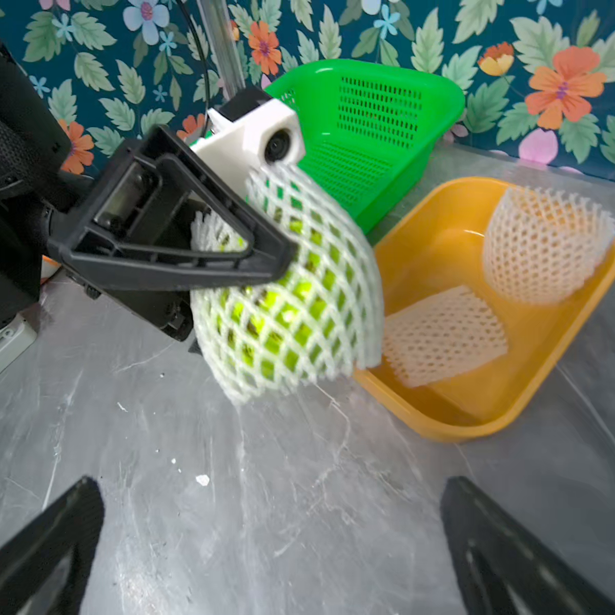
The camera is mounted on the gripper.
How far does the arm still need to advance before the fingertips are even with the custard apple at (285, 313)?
4.7 cm
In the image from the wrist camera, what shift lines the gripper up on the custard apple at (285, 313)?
right 0.8 cm / up 2.8 cm
